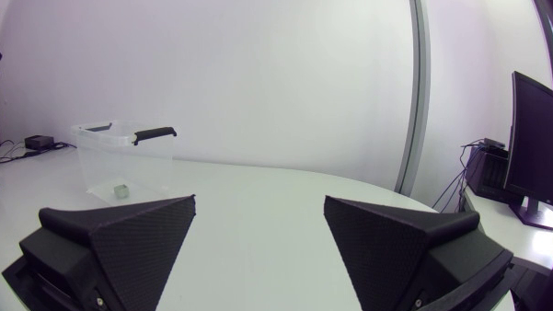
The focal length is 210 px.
pixel x=259, y=190 further from lens than the brick at pixel x=120, y=188
Write 1 for yes and 0 for no. 1
For this image, determine the depth of the container at pixel x=114, y=149. Around 30.8 centimetres.
Camera-to-pixel x=249, y=205 range? Around 51.1 centimetres.
How distant is the brick at pixel x=120, y=188 from the container at pixel x=114, y=149? It's about 8.8 centimetres.
distance from camera to pixel x=322, y=22? I'd say 67.9 centimetres.
What's the depth of pixel x=424, y=198 in this frame? Roughly 107.5 centimetres from the viewpoint.
How far does pixel x=185, y=51 lie from the point of view of this shot? Looks like 65.3 centimetres.
